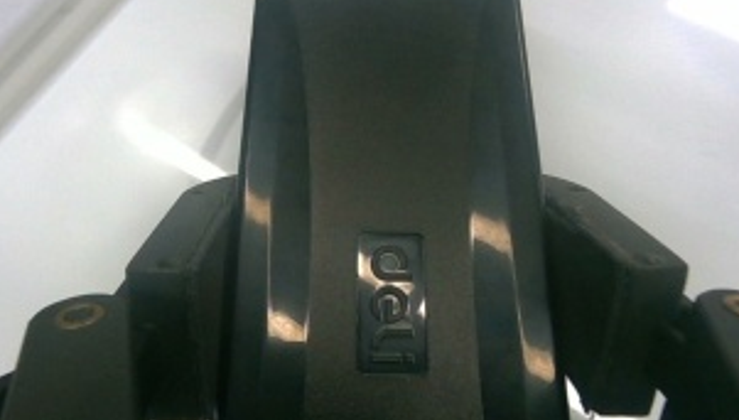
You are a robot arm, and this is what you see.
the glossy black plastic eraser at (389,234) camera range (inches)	3
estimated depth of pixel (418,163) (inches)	3
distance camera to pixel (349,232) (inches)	3
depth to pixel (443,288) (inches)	3
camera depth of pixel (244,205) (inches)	3
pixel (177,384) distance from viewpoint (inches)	3
